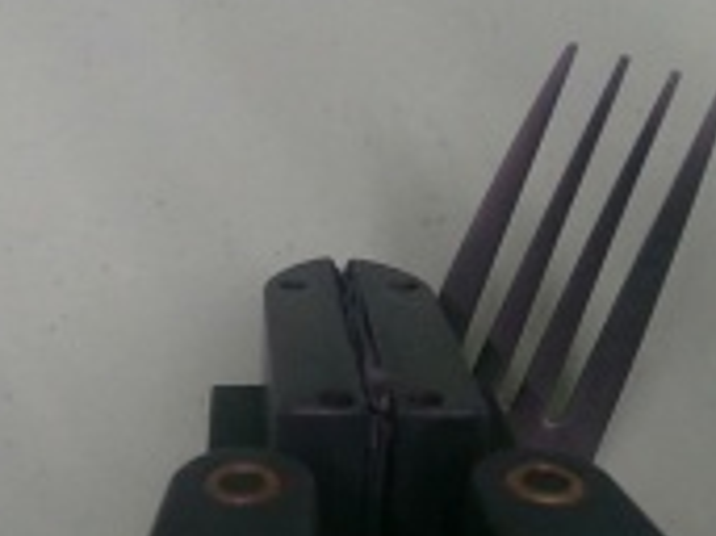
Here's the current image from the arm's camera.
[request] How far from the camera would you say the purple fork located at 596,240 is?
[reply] 120 mm
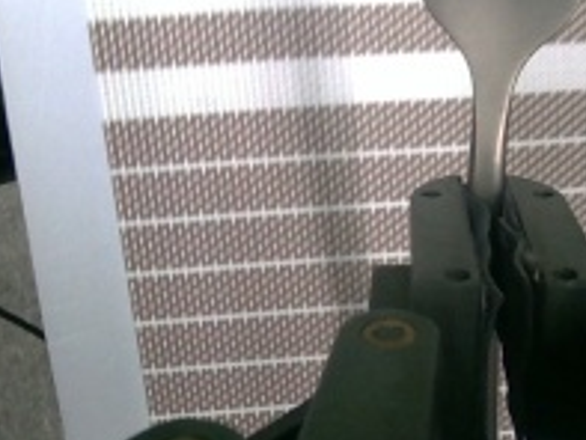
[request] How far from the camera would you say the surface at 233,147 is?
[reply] 159 mm
